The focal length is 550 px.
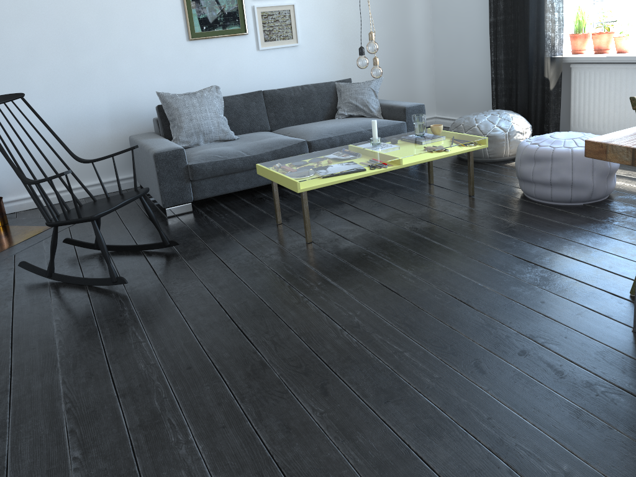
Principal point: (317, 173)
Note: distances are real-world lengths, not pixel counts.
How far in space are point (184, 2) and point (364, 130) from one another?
1938 mm

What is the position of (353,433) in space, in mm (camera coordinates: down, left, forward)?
(780, -107, 1642)

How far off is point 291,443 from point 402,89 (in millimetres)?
4871

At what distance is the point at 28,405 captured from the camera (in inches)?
76.2

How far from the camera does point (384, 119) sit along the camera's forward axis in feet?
15.8

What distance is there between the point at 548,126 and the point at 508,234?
219 centimetres

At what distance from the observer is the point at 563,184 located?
3.30 meters

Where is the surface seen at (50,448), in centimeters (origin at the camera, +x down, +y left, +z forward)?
(86, 84, 171)

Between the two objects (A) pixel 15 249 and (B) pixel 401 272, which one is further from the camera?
(A) pixel 15 249

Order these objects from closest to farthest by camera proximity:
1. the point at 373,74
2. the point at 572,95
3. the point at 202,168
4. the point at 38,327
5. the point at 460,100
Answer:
the point at 38,327
the point at 373,74
the point at 202,168
the point at 572,95
the point at 460,100

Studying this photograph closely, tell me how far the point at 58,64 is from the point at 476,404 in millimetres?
4082

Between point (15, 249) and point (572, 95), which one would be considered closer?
point (15, 249)

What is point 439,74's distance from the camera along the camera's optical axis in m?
6.15

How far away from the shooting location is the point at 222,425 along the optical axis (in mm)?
1734

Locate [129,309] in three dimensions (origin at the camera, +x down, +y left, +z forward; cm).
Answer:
(64, 89, 257)

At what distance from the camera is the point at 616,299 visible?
2.24 metres

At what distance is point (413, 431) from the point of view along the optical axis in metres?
1.62

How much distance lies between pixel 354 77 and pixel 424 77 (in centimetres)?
92

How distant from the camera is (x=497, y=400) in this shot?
173 centimetres

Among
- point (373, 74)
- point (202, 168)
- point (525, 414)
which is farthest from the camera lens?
point (202, 168)

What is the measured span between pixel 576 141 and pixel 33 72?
4.03 metres

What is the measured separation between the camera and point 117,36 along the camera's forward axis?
459 cm
